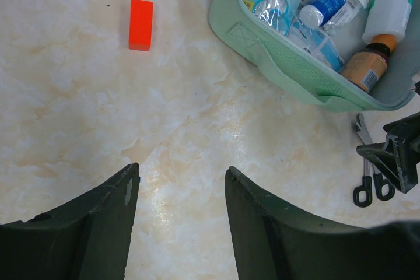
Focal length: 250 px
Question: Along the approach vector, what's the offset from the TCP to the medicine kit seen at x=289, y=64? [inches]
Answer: 6.6in or so.

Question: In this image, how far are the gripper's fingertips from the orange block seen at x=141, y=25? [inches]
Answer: roughly 8.3in

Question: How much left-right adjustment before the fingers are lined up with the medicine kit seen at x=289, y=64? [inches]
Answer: Should be 4.9in right.

